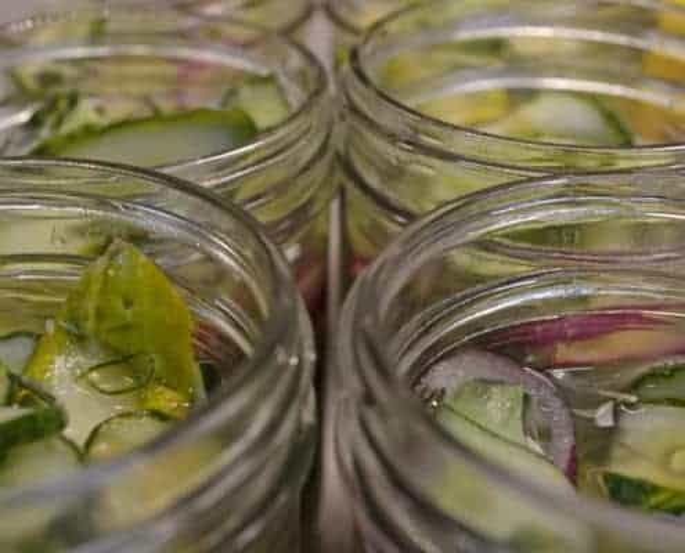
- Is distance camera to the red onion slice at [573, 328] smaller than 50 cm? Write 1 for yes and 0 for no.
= 1
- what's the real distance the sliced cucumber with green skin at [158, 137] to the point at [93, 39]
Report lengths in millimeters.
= 69
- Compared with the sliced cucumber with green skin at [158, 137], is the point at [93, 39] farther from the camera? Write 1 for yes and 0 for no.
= 1
